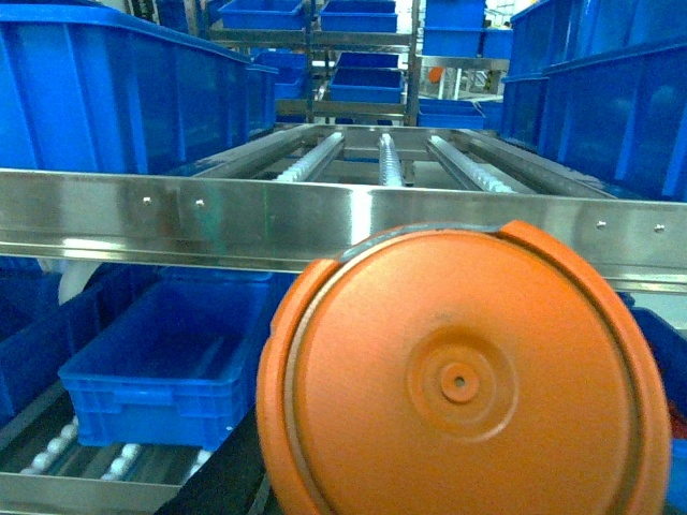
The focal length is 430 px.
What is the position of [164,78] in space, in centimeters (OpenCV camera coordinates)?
(-21.9, -22.1, 50.3)

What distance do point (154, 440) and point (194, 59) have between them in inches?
26.03

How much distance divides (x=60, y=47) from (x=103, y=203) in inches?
5.82

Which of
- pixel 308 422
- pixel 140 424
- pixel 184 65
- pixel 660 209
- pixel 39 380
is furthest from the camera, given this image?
pixel 39 380

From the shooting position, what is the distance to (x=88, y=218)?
0.45m

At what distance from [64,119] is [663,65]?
0.63 meters

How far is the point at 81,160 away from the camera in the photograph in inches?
17.74

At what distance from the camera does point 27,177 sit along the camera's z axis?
432 millimetres

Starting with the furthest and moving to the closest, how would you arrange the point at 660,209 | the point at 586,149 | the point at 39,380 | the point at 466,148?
the point at 466,148, the point at 39,380, the point at 586,149, the point at 660,209

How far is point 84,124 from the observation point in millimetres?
433

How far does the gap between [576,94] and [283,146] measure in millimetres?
522

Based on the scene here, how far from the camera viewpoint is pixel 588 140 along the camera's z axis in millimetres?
646

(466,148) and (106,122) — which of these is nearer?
(106,122)

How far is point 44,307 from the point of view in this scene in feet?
3.71

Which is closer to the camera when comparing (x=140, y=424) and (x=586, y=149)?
(x=586, y=149)

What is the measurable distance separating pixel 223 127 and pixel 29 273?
80.4 cm

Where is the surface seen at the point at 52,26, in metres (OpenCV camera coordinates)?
(-0.277, -0.224, 0.398)

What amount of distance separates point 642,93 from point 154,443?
0.95m

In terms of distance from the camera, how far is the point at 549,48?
0.90m

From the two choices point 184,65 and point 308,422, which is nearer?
point 308,422

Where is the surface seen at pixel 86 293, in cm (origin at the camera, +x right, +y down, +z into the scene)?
(-65.5, 6.5, 106.2)

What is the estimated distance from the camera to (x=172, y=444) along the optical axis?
31.60 inches

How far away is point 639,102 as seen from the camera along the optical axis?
50.4cm
